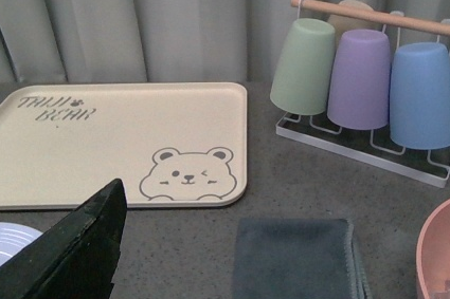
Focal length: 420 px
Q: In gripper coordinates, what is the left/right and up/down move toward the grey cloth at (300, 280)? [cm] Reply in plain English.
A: The in-plane displacement from the gripper axis to the grey cloth at (300, 280) amounts to 3.3 cm to the right and 27.0 cm down.
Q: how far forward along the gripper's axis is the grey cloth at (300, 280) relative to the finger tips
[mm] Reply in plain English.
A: To be level with the grey cloth at (300, 280), the gripper must still advance 173 mm.
